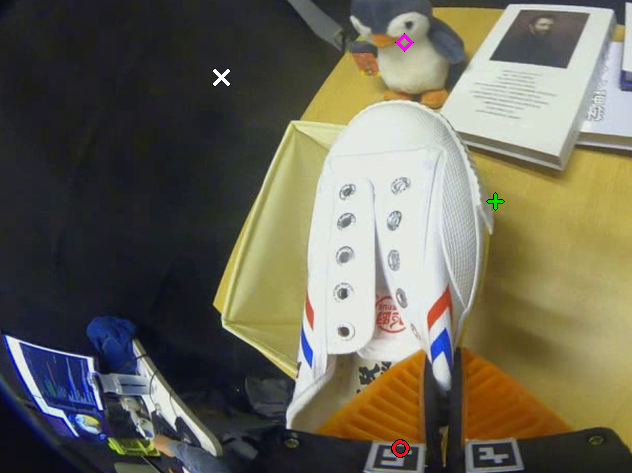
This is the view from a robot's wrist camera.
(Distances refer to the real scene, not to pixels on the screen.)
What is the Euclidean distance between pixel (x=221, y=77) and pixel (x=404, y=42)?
633 mm.
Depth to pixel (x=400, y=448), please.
67 mm.
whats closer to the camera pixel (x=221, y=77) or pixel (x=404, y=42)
Pixel (x=404, y=42).
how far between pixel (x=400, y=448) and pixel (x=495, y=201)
366 mm.
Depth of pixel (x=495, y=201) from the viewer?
358 mm.
